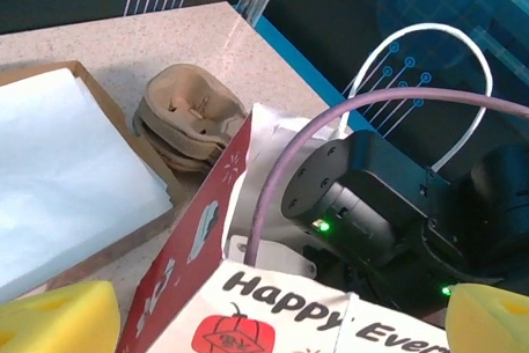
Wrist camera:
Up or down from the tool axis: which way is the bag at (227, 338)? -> In the gripper's own frame, pointing straight at the bag at (227, 338) requires the gripper to move down.
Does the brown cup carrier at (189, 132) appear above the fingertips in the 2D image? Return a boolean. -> True.
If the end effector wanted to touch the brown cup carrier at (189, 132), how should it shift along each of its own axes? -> You'd move 9.7 cm to the left, 13.2 cm down and 35.1 cm forward.
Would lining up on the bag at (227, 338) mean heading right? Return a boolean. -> false
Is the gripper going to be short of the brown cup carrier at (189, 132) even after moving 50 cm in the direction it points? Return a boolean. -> false
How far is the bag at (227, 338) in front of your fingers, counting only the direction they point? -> 10.0 cm forward.
